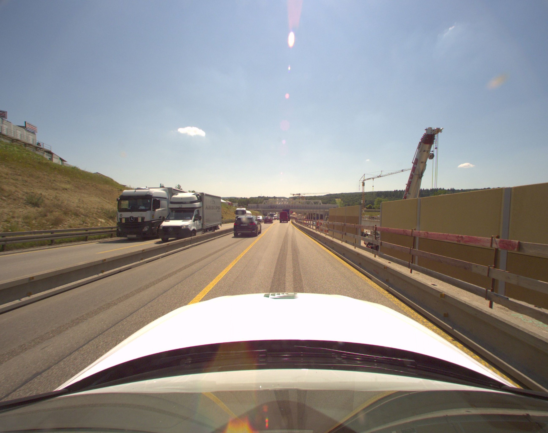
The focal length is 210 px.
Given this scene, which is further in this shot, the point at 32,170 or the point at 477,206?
the point at 32,170

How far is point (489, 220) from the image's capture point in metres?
8.63

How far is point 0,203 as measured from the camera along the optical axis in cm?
1436

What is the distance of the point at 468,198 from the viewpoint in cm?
958

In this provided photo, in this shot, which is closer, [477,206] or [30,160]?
[477,206]

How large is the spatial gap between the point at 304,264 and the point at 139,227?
1330 centimetres

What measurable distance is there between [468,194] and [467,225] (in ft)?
4.75

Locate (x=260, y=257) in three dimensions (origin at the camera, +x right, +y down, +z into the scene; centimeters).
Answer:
(-66, 156, 762)

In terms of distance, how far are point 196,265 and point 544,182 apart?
11.8 m

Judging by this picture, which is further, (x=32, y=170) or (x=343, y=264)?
(x=32, y=170)

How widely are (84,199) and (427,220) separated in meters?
31.2

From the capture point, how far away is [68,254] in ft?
30.6

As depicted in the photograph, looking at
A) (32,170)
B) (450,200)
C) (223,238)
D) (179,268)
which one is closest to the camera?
(179,268)

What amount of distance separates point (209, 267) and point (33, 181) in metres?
24.6

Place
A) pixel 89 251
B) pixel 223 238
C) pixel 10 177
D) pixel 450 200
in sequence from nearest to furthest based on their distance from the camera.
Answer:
pixel 89 251 < pixel 450 200 < pixel 223 238 < pixel 10 177

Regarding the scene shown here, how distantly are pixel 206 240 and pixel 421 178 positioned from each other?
2163 cm

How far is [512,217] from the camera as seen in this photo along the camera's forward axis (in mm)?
7757

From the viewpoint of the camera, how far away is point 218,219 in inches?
729

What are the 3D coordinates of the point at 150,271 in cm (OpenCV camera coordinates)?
(-368, 162, 593)

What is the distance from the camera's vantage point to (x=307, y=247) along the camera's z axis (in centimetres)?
998

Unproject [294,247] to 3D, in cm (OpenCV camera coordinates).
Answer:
(84, 156, 1010)

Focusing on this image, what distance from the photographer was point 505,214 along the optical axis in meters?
8.01

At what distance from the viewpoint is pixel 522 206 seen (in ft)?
24.4
